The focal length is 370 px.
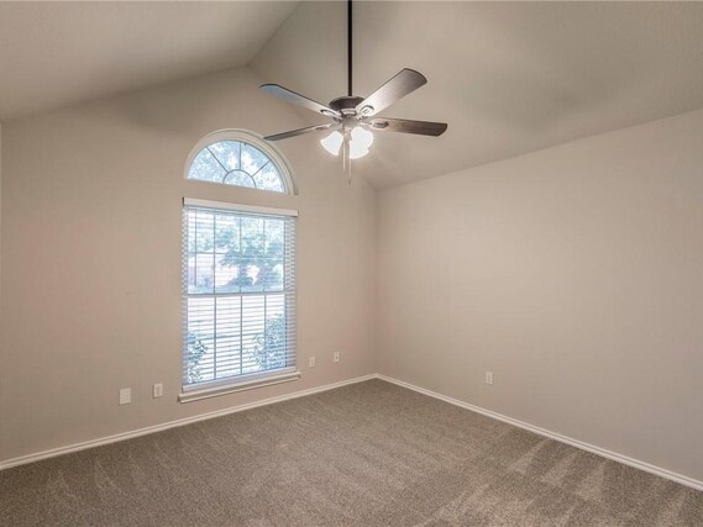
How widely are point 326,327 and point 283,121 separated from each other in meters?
2.38

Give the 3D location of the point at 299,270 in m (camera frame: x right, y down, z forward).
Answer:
(-0.59, 0.08, 4.08)

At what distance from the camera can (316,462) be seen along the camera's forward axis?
270 cm

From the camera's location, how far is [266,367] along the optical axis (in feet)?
12.8

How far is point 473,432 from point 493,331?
960mm

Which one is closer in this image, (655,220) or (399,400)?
(655,220)

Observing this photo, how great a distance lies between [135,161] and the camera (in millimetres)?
3034

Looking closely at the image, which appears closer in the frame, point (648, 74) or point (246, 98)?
point (648, 74)

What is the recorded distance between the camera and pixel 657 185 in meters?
2.68

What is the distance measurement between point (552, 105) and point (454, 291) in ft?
6.38

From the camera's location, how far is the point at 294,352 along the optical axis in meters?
4.08

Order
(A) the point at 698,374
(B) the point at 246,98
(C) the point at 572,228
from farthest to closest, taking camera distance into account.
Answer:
(B) the point at 246,98 > (C) the point at 572,228 > (A) the point at 698,374

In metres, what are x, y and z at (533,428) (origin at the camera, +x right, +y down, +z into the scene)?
(1.59, 1.46, 3.31)

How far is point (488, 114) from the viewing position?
3.12 m

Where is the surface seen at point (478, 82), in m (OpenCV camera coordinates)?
(0.97, -1.39, 2.86)

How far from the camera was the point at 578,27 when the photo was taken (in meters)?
2.23

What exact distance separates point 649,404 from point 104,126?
15.2ft

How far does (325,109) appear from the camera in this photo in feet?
7.08

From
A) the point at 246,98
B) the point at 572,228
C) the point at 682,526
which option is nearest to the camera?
the point at 682,526

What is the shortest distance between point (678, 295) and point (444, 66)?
2304 millimetres

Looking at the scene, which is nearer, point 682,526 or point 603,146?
point 682,526

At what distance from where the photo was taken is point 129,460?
262 centimetres

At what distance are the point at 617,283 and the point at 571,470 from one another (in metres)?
1.40
